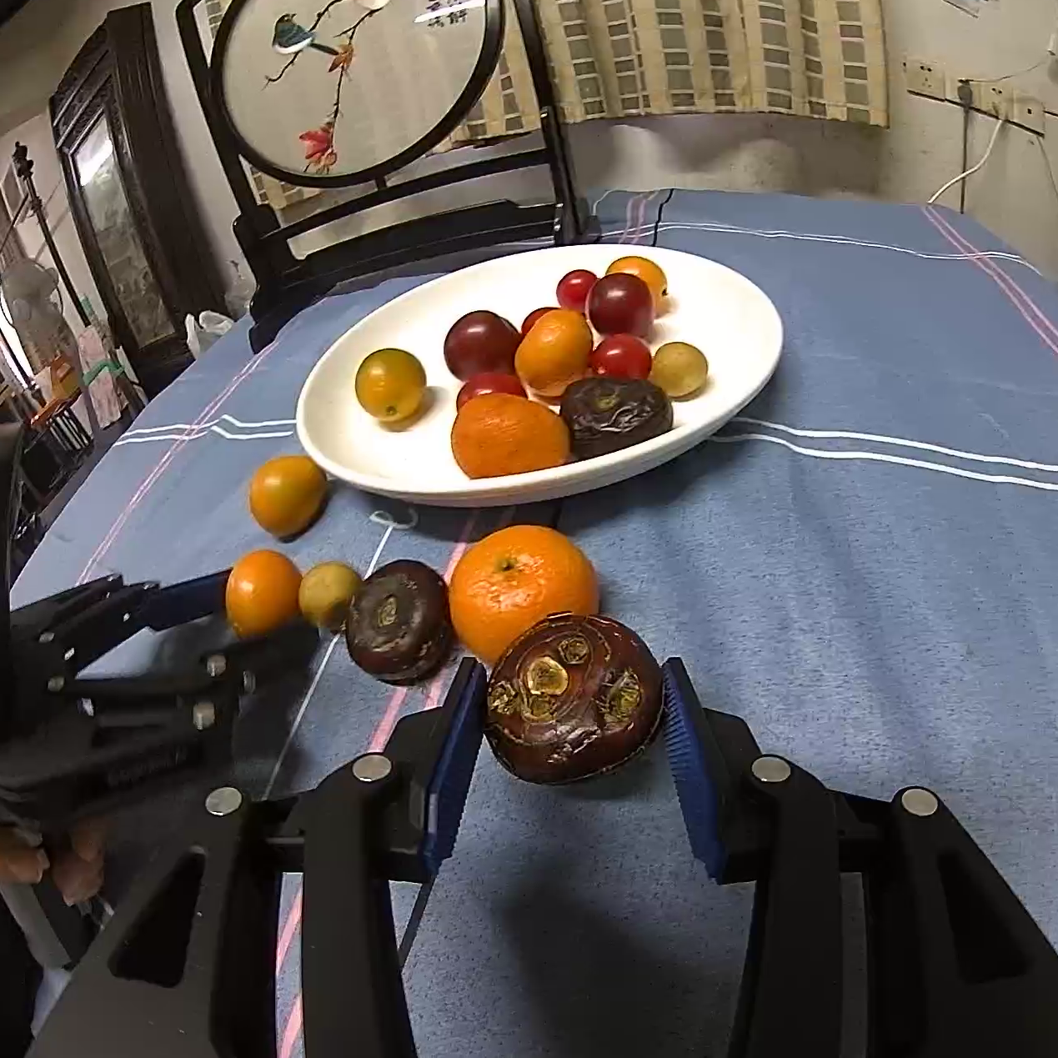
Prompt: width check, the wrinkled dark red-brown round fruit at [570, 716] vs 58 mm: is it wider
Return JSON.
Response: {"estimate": false}

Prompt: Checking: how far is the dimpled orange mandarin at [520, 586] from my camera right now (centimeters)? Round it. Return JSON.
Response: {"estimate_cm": 14}

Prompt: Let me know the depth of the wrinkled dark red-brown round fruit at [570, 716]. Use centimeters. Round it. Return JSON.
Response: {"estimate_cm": 10}

